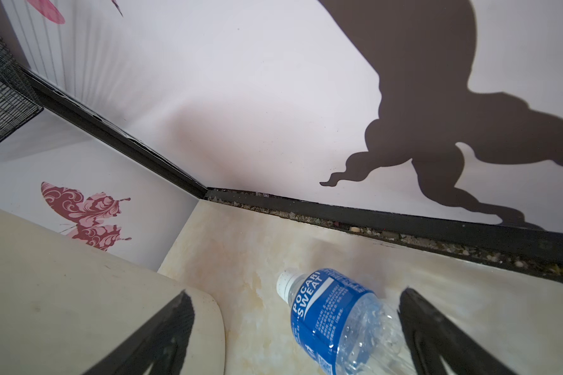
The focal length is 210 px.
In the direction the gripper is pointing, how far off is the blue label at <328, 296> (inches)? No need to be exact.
It's 2in.
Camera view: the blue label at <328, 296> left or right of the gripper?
For the blue label at <328, 296>, it's right.
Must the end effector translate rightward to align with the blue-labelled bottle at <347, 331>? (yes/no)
yes
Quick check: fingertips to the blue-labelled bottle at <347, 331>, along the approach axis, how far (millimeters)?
Around 24mm to go.
